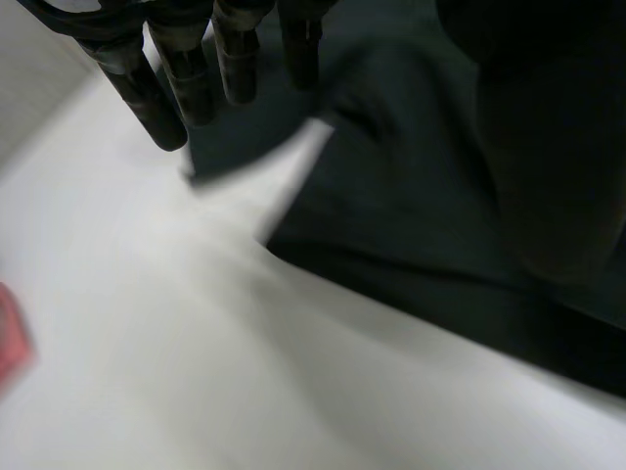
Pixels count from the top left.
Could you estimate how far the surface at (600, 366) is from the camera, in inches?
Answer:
Close to 7.0 in.
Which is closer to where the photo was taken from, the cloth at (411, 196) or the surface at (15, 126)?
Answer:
That's the cloth at (411, 196).
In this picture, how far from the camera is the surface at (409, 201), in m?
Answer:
Estimated at 0.252 m.
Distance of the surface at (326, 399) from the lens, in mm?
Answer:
Approximately 216 mm.
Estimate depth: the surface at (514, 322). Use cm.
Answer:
The camera is 20.0 cm from the surface at (514, 322).
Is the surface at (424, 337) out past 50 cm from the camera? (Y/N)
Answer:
N.
